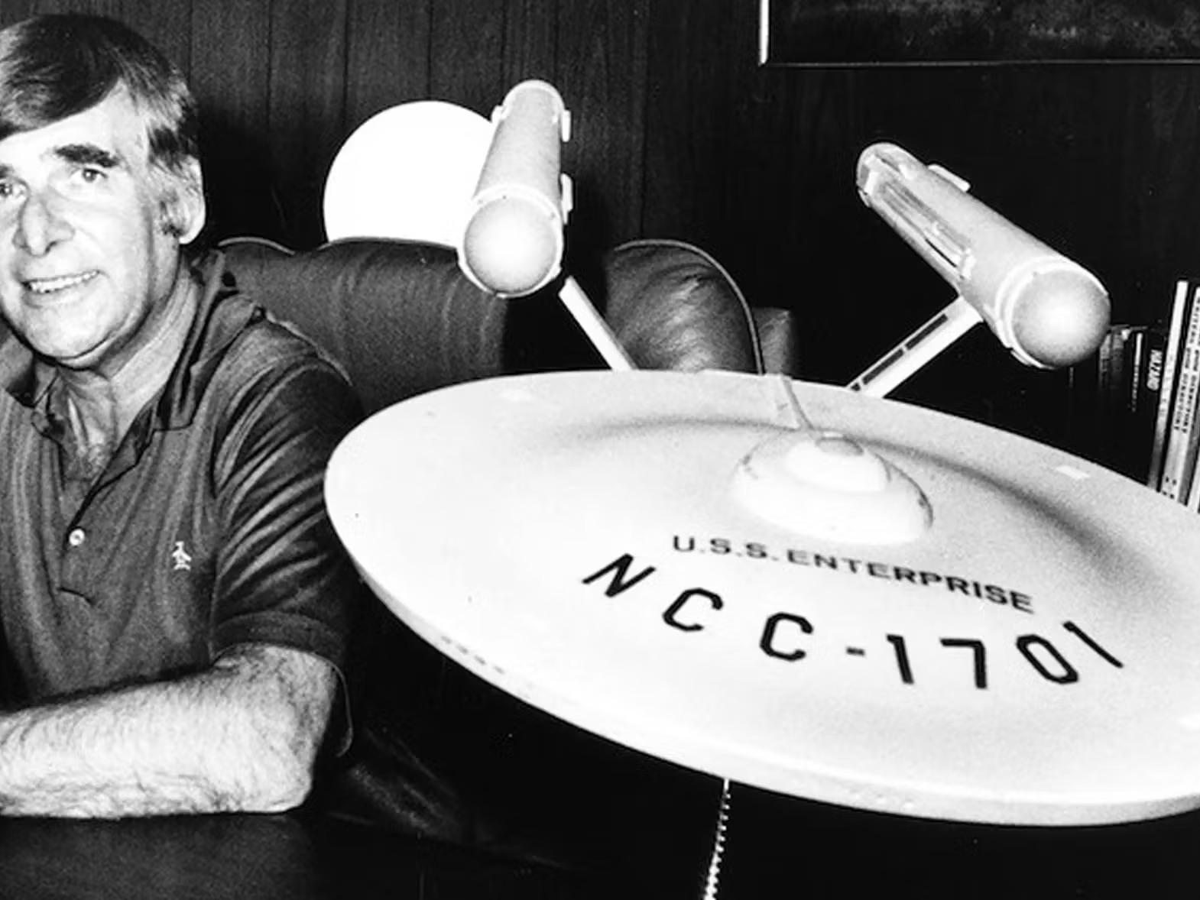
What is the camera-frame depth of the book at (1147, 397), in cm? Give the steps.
Edges: (1159, 329), (1137, 479)
Real span across the view ~ 16.3 cm
Span in pixels = sqrt((1159 - 1137)**2 + (479 - 329)**2) = 152 px
Focal length ~ 2000 px
Distance from the camera = focal length * real span / span in pixels = 2000 * 16.3 / 152 = 214.5 cm
